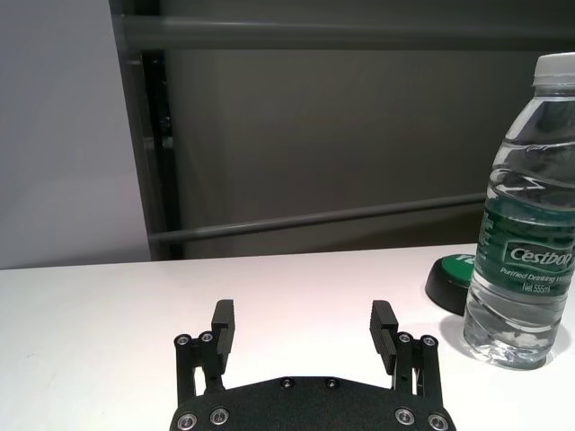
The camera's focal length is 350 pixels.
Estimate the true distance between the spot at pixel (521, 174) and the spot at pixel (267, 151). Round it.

67 cm.

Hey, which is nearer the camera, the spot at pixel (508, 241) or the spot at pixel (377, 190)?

The spot at pixel (508, 241).

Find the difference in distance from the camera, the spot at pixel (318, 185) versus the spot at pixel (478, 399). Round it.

67 cm.

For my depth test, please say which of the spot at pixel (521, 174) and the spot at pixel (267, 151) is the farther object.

The spot at pixel (267, 151).

